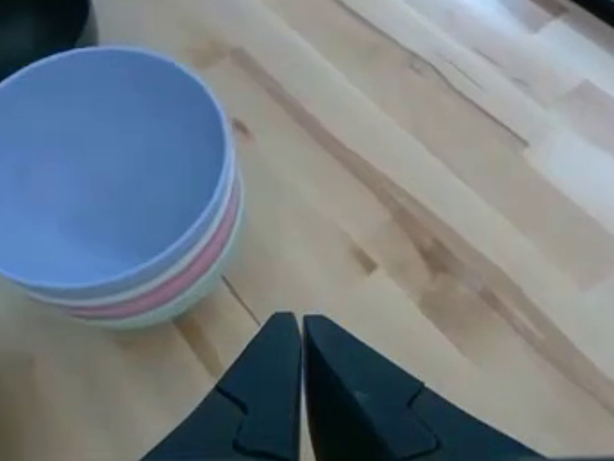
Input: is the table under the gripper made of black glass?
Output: no, it's a light wood surface with visible grain.
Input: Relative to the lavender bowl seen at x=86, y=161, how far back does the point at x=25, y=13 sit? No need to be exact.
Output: I'd say 11 cm.
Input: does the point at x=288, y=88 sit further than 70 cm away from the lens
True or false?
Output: False
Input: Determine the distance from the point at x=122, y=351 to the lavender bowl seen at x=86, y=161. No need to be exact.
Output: Approximately 13 cm.
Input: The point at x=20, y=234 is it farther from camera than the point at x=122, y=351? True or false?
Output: False
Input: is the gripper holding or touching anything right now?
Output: no, it doesn't seem to be holding or touching anything.
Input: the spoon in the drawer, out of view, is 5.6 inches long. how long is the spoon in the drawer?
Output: the spoon in the drawer is 5.6 inches long.
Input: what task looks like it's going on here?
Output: probably handling or stacking bowls
